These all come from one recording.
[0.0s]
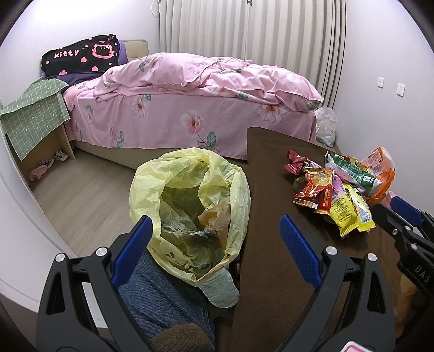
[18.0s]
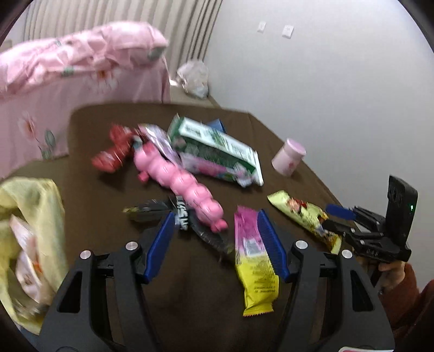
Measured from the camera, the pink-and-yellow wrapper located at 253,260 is 14.7 cm away.
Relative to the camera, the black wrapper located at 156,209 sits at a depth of 16.2 cm.
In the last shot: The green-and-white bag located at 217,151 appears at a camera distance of 24.3 cm.
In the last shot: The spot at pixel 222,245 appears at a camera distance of 16.3 cm.
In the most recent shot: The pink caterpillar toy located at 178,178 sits 19.5 cm from the camera.
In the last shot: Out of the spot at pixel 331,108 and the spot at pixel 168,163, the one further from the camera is the spot at pixel 331,108.
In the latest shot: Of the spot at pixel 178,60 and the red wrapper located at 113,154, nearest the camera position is the red wrapper located at 113,154.
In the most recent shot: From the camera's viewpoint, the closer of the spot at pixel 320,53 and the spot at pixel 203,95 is the spot at pixel 320,53.
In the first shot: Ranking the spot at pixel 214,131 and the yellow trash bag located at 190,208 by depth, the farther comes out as the spot at pixel 214,131.
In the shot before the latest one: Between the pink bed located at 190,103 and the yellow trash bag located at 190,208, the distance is 44.5 cm.
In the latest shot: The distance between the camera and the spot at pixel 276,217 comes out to 23.8 cm.
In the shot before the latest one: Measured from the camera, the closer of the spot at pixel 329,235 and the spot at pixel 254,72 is the spot at pixel 329,235.
